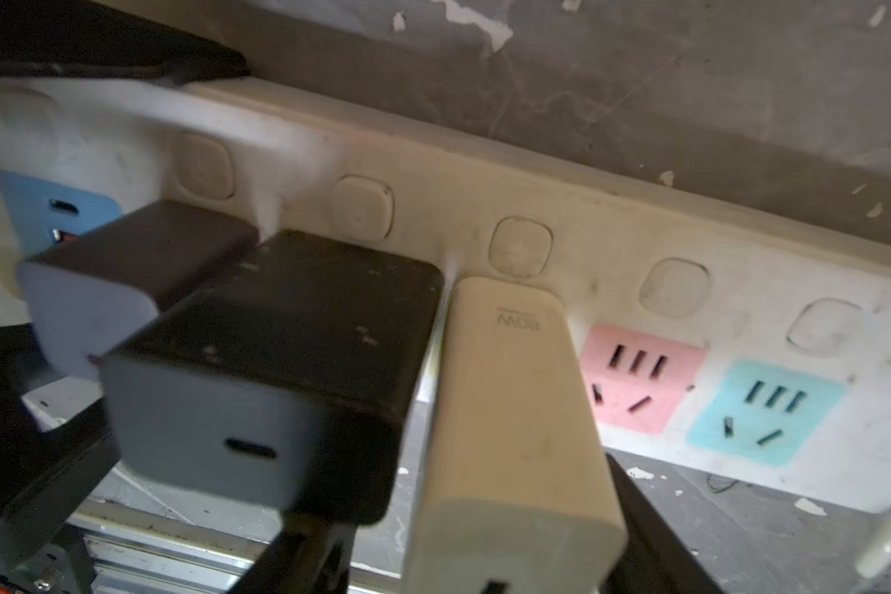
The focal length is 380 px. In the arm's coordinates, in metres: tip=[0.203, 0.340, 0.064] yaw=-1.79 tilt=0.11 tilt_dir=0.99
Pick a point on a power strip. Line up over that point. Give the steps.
Power strip: pixel (832, 317)
Going straight down, the gripper lands at: (484, 333)
Error right in the image: about 0.091 m
Error up in the image: about 0.032 m
Image right, in the arm's axes = (cos(yaw), sin(yaw)) = (cos(-1.79), sin(-1.79)) = (-0.217, -0.976)
Image up, in the arm's axes = (-sin(yaw), cos(yaw)) = (0.976, -0.217)
Move = error right * image right + error up * image up = 0.091 * (-0.217, -0.976) + 0.032 * (0.976, -0.217) = (0.011, -0.096) m
New position = tip + move = (0.203, 0.340) + (0.011, -0.096) = (0.214, 0.244) m
Length of the move = sqrt(0.011^2 + (-0.096)^2) = 0.097 m
Lined up before the move (within 0.02 m)? 0.097 >= 0.02, so no
